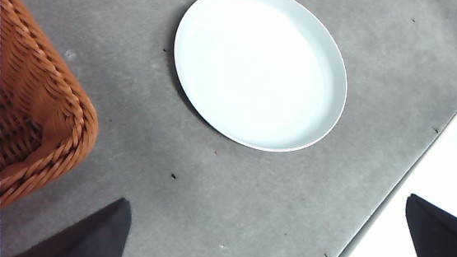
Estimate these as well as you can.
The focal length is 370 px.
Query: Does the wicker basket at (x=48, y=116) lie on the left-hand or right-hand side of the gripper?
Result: Left.
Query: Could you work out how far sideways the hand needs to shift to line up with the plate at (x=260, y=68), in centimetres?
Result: Left by 1.1 centimetres.
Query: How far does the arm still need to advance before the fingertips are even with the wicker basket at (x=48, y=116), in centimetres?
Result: Roughly 14.5 centimetres.
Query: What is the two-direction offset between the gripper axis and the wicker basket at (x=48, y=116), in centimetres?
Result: Left by 15.8 centimetres / down by 2.2 centimetres.
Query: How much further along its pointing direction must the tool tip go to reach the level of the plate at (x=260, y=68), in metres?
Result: Roughly 0.280 metres.
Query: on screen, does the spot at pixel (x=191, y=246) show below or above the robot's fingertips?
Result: Below.
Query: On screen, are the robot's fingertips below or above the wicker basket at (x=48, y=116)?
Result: Below.
